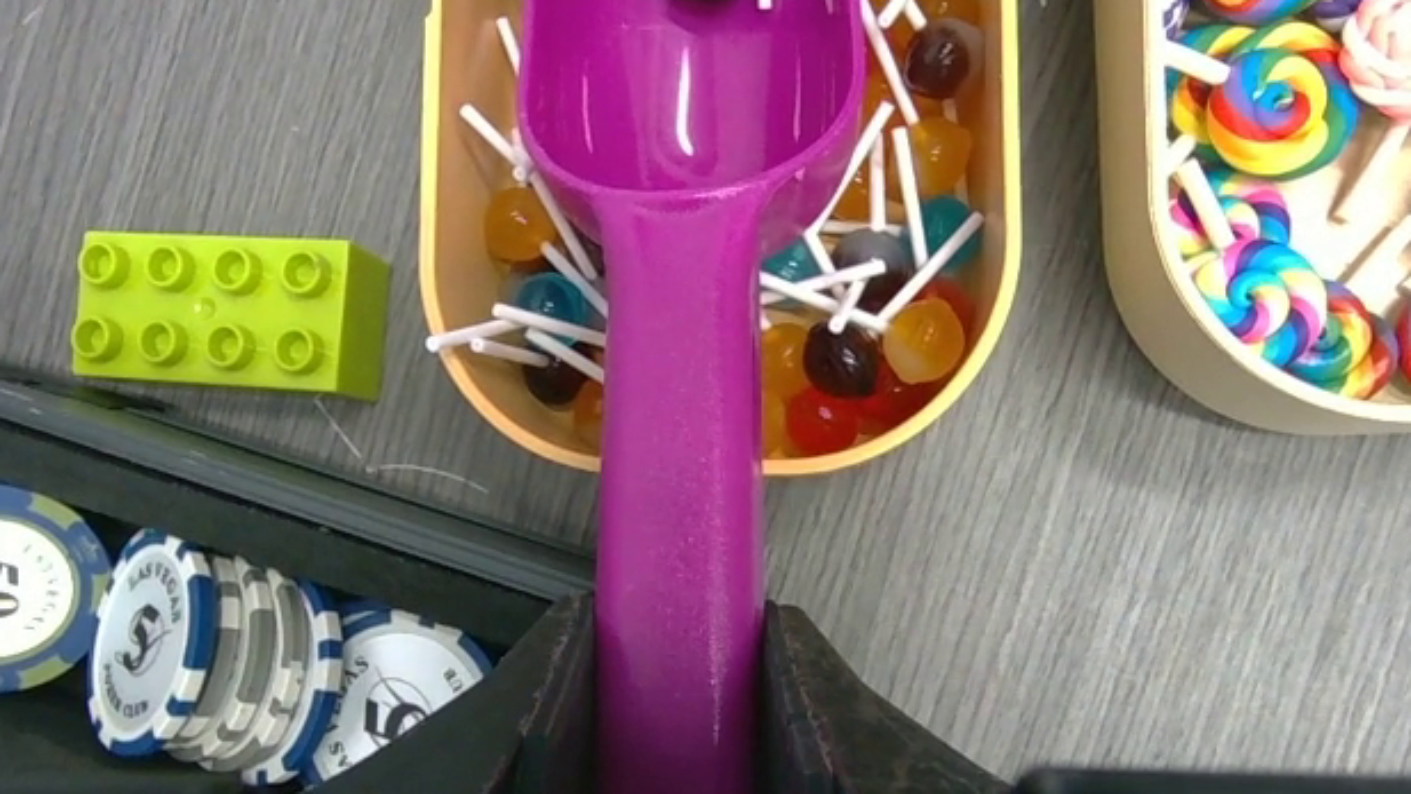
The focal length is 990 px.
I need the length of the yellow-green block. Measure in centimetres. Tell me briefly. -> It's 6.6 centimetres long.
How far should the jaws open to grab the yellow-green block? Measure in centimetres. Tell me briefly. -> 3.1 centimetres wide.
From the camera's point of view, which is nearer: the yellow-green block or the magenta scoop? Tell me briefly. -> I'd say the magenta scoop.
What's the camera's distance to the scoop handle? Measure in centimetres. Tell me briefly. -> 13.4 centimetres or so.
